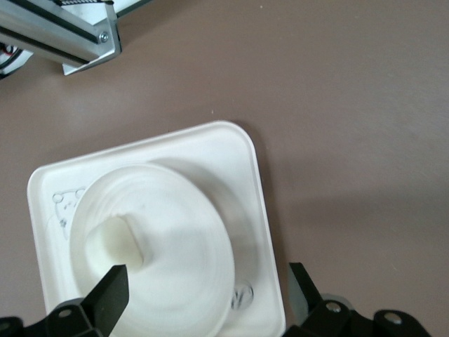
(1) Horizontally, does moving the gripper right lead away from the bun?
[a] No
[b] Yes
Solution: [b] Yes
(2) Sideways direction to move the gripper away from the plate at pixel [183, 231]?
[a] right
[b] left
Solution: [a] right
